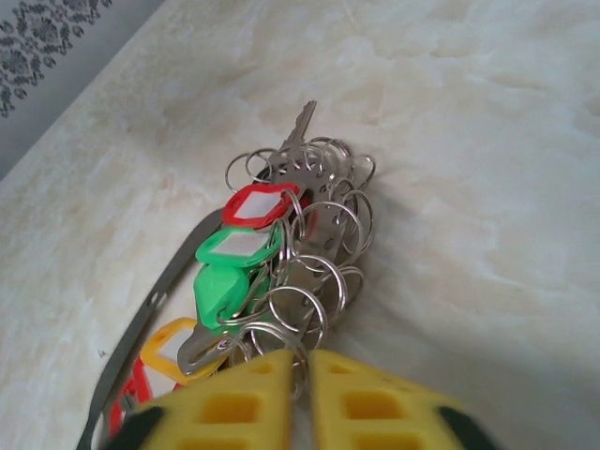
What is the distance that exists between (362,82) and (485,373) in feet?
0.482

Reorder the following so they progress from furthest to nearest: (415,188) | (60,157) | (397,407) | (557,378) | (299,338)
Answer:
(60,157), (415,188), (299,338), (557,378), (397,407)

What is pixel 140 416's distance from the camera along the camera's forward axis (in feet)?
0.202

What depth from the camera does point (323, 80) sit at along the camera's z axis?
209mm

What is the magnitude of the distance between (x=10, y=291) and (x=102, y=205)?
0.105 m

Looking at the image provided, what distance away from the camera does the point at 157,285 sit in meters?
0.194

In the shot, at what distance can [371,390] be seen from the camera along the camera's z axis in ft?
0.230

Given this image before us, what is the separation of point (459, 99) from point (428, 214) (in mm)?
55

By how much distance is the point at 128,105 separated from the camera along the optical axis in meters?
0.368

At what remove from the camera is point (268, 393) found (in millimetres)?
69

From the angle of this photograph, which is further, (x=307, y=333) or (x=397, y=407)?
(x=307, y=333)

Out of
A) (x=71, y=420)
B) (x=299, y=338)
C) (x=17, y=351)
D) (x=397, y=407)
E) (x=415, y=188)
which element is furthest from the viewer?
(x=17, y=351)

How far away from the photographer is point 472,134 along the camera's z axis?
5.46 inches

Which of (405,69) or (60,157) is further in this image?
(60,157)

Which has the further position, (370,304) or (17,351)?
(17,351)

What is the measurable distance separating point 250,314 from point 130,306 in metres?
0.110

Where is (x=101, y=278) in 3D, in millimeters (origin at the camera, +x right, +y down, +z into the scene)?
(-123, 31, 227)

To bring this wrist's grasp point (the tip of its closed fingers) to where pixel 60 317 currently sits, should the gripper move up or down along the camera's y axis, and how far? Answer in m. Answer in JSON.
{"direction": "down", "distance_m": 0.020}

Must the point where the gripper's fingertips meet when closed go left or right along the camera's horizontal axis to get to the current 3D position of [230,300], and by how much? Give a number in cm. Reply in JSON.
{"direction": "left", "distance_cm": 2.4}

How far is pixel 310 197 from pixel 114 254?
15.3 cm

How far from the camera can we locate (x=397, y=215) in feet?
0.454

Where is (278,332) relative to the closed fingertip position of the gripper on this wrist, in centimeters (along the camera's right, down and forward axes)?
(-0.7, -0.4, 1.7)

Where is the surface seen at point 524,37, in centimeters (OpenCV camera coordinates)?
(9.2, -7.8, 14.9)

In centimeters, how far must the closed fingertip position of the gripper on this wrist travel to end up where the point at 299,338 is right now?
1.9

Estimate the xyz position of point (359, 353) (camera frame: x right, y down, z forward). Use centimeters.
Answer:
(1.9, 4.1, 12.0)

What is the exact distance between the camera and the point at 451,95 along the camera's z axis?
0.505ft

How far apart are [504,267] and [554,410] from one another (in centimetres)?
3.9
